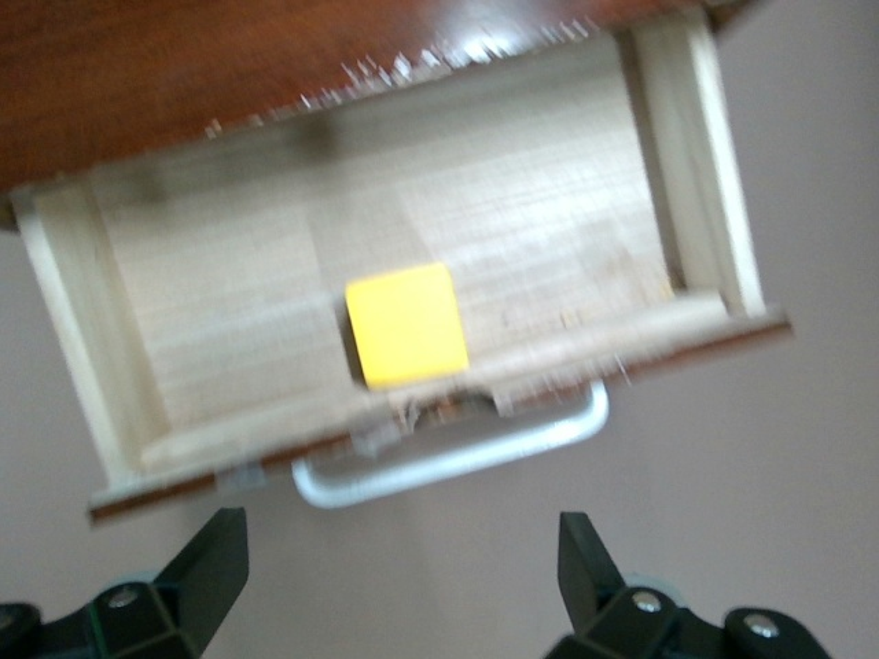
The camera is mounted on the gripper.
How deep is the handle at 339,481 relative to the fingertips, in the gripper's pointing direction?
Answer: approximately 11.3 cm
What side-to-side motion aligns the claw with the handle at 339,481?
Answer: left 4.2 cm
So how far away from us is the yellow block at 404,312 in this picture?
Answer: approximately 25.0 cm
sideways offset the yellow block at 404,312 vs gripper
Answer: left 0.6 cm
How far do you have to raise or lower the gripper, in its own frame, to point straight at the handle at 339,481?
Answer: down 3.2 cm
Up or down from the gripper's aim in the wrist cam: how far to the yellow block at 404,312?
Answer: up 5.8 cm
